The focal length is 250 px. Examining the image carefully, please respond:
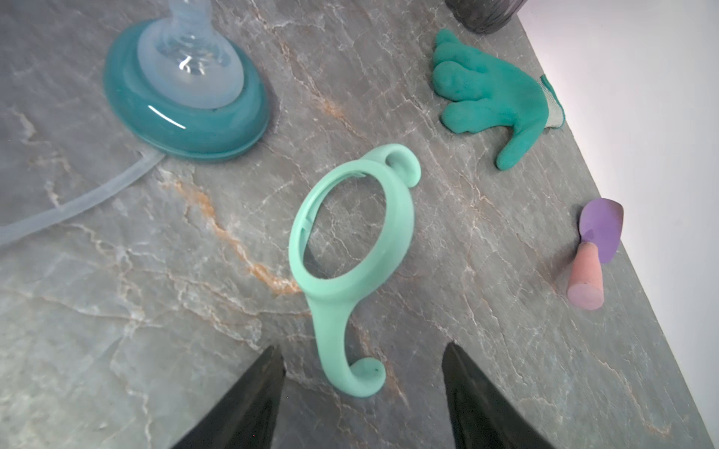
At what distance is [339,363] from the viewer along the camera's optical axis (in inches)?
4.47

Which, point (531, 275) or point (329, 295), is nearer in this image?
point (329, 295)

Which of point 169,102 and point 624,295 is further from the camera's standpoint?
point 624,295

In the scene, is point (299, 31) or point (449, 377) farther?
point (299, 31)

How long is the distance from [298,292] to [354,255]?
40 millimetres

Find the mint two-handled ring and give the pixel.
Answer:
(350,229)

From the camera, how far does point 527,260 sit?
0.246 meters

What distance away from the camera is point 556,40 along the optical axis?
1.152 feet

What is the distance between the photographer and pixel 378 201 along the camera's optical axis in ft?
0.581

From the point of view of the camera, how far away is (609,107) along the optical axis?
0.336 metres

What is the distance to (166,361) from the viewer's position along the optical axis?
0.108 m

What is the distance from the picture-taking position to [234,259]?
128mm

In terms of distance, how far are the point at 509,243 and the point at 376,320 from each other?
158mm

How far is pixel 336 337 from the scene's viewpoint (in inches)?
4.30

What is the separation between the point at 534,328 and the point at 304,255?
0.220 meters

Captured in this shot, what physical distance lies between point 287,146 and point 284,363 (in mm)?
113

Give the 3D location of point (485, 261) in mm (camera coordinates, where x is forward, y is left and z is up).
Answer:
(216, -106, -34)

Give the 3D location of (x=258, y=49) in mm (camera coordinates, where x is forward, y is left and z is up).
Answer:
(159, 65, 100)
